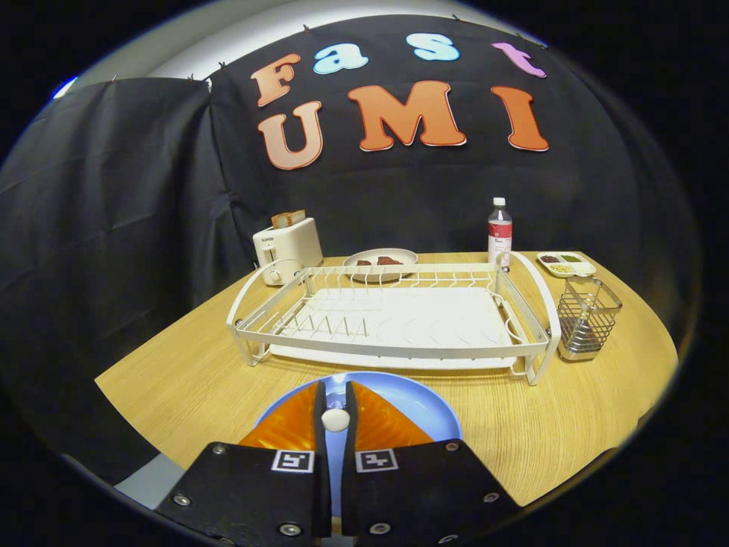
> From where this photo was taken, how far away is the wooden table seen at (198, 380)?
Estimated at 0.271 m.
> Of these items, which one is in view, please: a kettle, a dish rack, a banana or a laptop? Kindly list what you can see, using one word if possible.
Rack
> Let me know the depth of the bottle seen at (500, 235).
The depth is 0.499 m.
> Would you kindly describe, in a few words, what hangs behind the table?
Black cloth with colourful letters
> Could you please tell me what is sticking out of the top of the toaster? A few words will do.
Slices of bread
